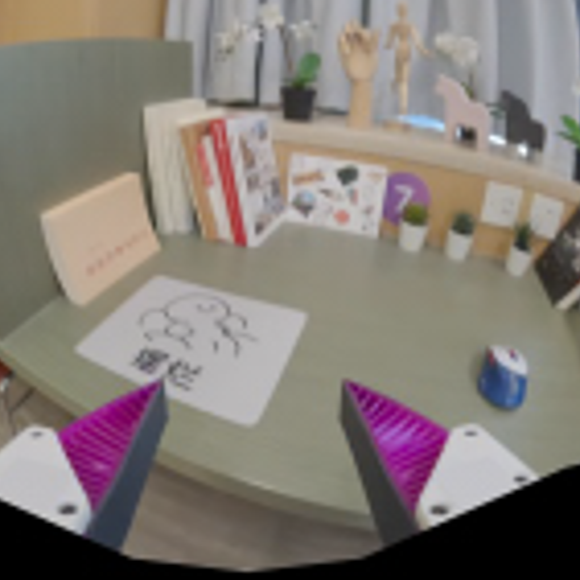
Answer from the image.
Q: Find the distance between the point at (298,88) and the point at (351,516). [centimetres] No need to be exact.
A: 79 centimetres
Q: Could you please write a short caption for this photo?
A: A robot gripper reaches over a tidy green desk decorated with books, figurines and small potted plants.
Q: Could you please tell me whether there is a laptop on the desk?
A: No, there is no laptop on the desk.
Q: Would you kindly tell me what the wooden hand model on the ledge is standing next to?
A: It is standing next to a jointed wooden mannequin.
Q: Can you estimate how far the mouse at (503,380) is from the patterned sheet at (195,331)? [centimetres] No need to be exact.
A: It's about 41 centimetres.
